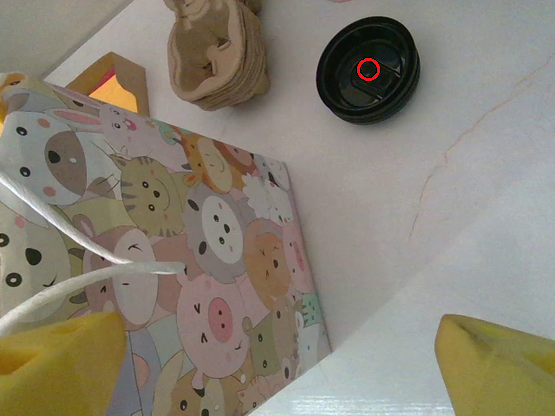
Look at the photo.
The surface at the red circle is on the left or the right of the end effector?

Pretty sure it's right.

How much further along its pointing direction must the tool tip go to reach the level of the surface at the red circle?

27.1 centimeters from the fingertips.

